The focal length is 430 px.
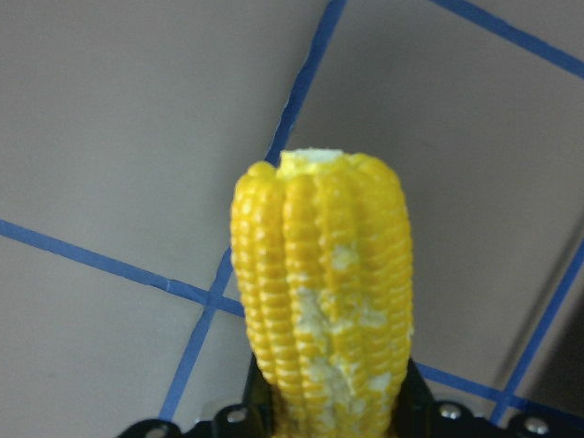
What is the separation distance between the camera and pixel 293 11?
0.292 metres

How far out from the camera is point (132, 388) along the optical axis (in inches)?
13.16

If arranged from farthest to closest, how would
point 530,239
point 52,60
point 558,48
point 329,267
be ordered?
point 530,239, point 558,48, point 52,60, point 329,267

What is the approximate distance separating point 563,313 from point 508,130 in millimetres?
159

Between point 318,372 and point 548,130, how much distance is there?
28.7 centimetres

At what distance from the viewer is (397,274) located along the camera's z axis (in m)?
0.126

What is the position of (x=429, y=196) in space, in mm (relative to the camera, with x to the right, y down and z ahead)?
(103, -17, 324)

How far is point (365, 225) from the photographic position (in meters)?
0.120

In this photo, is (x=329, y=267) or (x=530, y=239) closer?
(x=329, y=267)

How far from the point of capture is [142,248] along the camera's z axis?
31.5 centimetres

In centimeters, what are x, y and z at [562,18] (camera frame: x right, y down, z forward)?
(19.1, -14.2, 30.3)

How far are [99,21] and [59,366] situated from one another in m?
0.251

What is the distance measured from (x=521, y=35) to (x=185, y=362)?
1.129 feet

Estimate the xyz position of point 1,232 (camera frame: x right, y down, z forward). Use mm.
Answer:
(-204, 10, 305)

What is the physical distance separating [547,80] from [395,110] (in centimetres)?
11.4

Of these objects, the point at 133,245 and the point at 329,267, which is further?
the point at 133,245

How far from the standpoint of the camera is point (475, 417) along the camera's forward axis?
107mm

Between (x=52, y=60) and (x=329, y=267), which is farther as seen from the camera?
(x=52, y=60)

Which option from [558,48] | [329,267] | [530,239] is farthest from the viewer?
[530,239]

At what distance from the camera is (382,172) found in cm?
12.6

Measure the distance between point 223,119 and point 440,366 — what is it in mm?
260

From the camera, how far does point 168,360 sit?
33.4cm

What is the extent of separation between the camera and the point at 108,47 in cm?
28.8
